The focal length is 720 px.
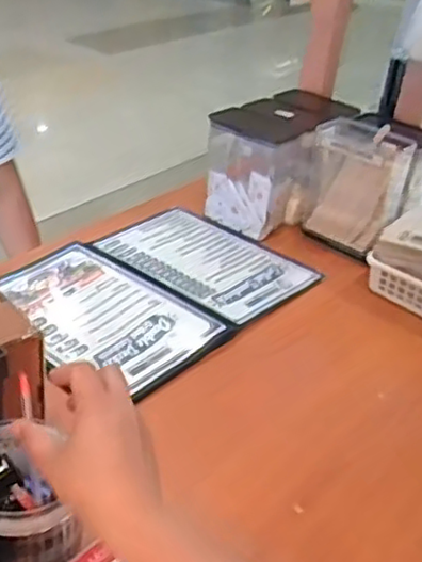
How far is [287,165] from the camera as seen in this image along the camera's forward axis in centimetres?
122.5

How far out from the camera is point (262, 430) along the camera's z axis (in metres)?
0.812

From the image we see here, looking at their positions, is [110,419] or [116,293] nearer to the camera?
[110,419]

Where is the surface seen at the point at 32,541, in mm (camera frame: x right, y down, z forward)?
(-145, 211, 572)

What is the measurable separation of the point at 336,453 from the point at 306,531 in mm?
108

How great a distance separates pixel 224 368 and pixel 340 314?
9.79 inches

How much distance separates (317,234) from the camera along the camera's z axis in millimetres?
1228

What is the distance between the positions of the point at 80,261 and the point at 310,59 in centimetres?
60.8

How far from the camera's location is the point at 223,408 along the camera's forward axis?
0.839m

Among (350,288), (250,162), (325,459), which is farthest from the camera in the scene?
(250,162)

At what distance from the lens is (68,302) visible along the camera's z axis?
0.994m

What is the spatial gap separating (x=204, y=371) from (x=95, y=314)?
182 millimetres

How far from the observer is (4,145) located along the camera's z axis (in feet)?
4.182

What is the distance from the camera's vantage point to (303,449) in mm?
797

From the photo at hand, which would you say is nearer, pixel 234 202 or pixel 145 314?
pixel 145 314

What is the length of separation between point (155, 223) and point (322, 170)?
0.289 metres

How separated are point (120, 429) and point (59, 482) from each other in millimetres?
56

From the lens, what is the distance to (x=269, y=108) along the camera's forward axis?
4.095ft

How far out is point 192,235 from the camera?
1214mm

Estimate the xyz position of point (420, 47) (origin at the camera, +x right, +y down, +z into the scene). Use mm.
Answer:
(325, -364, 1166)

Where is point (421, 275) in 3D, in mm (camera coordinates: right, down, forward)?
(295, -7, 1046)

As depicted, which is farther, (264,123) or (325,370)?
(264,123)

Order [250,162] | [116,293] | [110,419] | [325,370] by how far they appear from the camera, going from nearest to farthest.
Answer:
[110,419] < [325,370] < [116,293] < [250,162]
